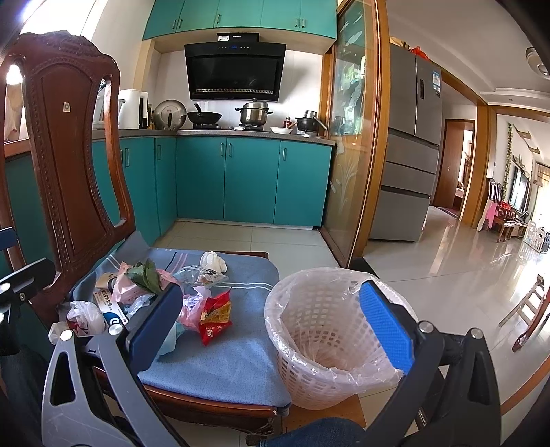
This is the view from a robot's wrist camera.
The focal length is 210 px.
(1) distance from camera to point column 388, row 162? Measure in feet. Leave out the unit.
Solution: 5
(2) Q: distance between point column 388, row 162 and point column 265, row 404? Measure in feet. Leave out the unit.
Solution: 6
(3) 2 ft — is point column 301, row 344 closer than that to the camera? Reply YES or NO.
Solution: YES
